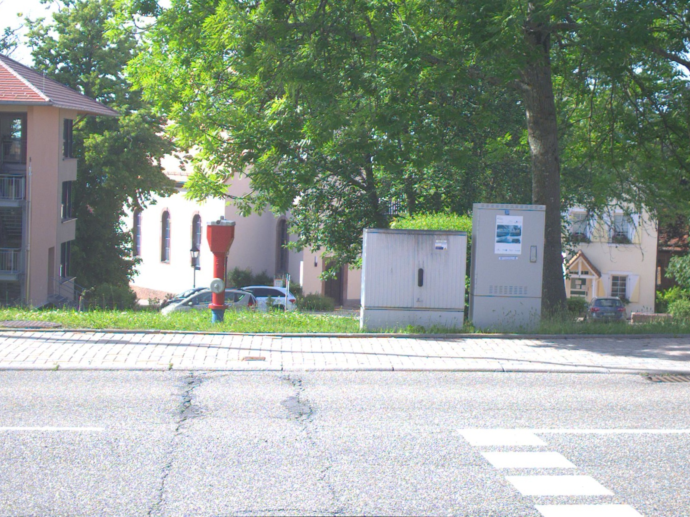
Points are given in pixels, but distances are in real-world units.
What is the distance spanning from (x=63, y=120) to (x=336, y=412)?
56904 millimetres

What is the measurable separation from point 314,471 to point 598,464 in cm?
176

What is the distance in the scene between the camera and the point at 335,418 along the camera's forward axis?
10.6 metres

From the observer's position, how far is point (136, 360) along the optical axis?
13.8 metres

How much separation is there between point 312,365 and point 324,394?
1.82 metres

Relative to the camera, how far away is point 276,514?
24.6ft

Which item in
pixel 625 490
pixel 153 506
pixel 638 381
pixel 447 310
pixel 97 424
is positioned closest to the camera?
pixel 153 506

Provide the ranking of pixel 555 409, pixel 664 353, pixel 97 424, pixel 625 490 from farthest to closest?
pixel 664 353, pixel 555 409, pixel 97 424, pixel 625 490

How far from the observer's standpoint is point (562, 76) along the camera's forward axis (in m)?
19.2

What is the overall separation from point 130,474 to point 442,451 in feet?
6.74

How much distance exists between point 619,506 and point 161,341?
25.9 feet

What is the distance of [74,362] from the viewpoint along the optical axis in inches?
539

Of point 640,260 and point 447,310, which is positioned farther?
point 640,260

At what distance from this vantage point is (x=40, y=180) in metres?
62.8

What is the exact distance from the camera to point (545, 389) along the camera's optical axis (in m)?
12.5

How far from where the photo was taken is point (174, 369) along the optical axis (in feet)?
43.5

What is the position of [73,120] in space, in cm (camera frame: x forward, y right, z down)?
(6846, -1260, -635)

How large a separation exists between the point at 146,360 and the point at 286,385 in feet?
6.29

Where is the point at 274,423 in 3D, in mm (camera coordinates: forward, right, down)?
(10408, -499, 1153)

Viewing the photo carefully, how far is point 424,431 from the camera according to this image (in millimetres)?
10247

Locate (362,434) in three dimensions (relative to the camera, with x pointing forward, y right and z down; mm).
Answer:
(9974, 119, 1182)

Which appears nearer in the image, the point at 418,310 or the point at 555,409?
the point at 555,409

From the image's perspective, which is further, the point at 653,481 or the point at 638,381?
the point at 638,381
